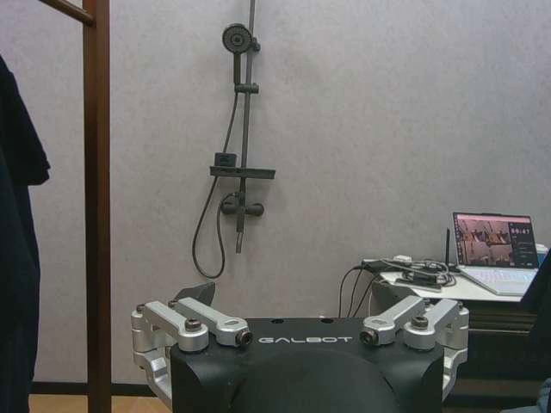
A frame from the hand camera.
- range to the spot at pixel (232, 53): 128 cm
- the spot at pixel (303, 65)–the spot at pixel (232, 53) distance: 31 cm
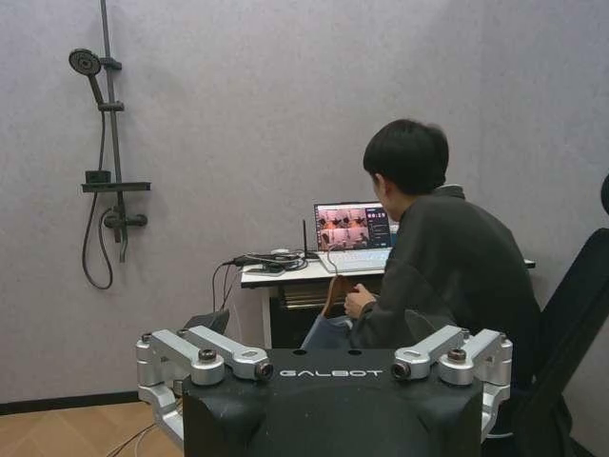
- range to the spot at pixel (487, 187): 167 cm
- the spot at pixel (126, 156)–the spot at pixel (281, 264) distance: 88 cm
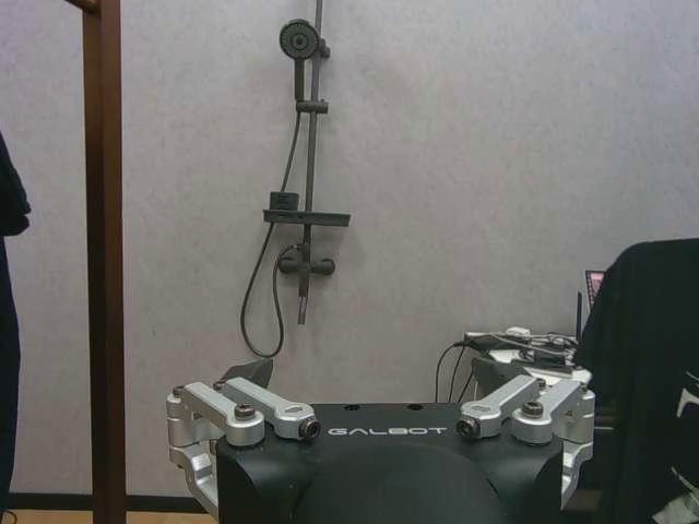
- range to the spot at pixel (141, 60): 121 cm
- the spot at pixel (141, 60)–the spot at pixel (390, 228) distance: 97 cm
